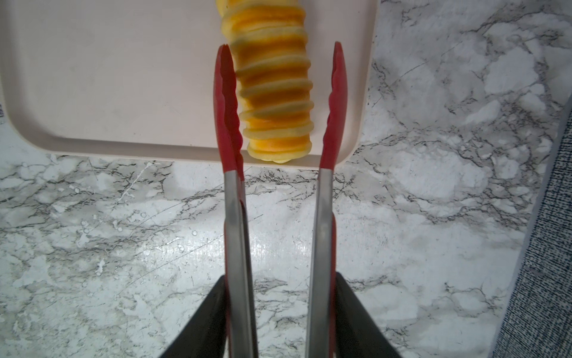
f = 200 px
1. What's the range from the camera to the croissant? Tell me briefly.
13.4 centimetres.
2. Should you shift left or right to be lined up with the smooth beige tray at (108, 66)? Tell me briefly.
Going by the photo, left.
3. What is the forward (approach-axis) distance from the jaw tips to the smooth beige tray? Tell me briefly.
About 13.1 centimetres along the axis.
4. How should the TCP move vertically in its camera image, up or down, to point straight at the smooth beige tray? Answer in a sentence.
Go up.
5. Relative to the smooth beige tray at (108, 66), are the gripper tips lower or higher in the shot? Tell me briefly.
The gripper tips are lower in the shot.
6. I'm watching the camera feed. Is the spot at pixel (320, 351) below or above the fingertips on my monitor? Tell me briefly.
In the image, the spot at pixel (320, 351) is below the fingertips.
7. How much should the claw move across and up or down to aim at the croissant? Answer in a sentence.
I'd say 1.0 centimetres to the left and 10.6 centimetres up.
